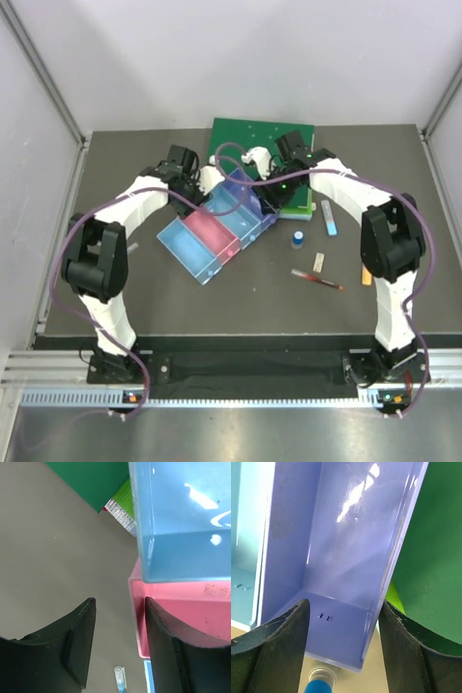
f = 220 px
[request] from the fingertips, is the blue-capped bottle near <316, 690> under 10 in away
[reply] Yes
